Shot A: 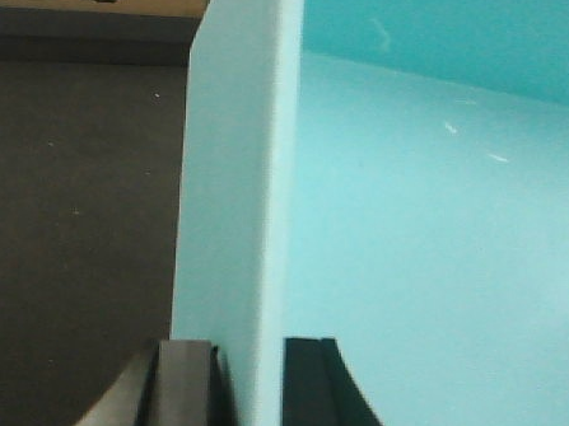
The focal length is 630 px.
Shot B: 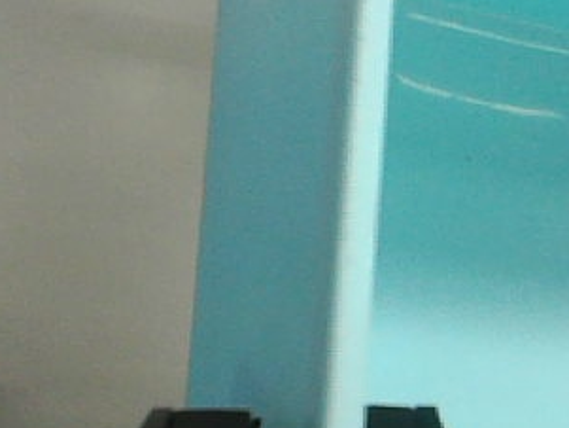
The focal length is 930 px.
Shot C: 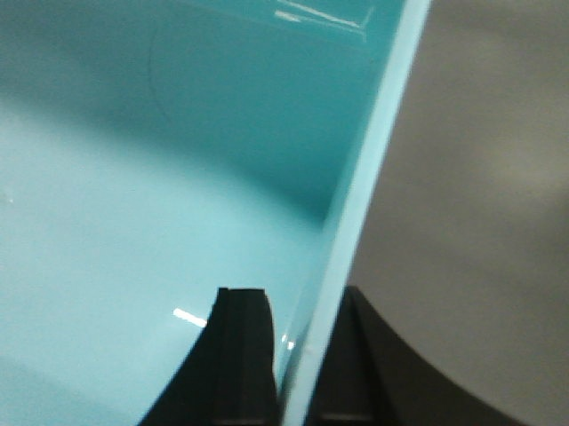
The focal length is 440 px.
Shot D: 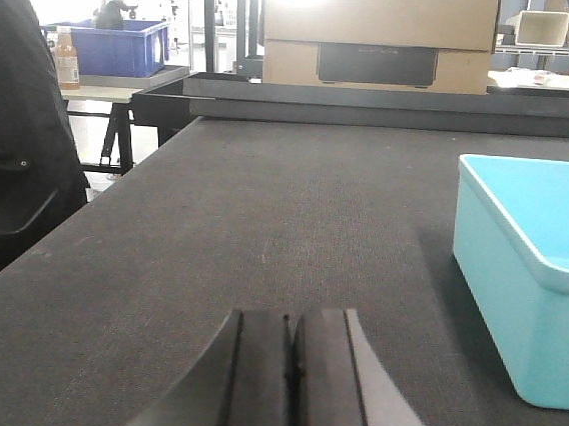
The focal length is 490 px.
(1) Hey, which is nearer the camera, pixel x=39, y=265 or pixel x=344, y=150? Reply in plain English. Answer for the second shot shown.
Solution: Comparing how far pixel x=39, y=265 and pixel x=344, y=150 are from the camera, the nearer is pixel x=344, y=150.
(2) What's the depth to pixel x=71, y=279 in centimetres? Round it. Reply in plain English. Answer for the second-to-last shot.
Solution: Pixel x=71, y=279 is at a depth of 20 centimeters.
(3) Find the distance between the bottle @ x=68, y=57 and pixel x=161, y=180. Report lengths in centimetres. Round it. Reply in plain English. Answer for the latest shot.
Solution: A straight line from the bottle @ x=68, y=57 to pixel x=161, y=180 would be 94 centimeters long.
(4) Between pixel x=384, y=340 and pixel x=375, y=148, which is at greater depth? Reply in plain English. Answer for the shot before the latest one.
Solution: Between pixel x=384, y=340 and pixel x=375, y=148, the one lying at greater depth is pixel x=375, y=148.
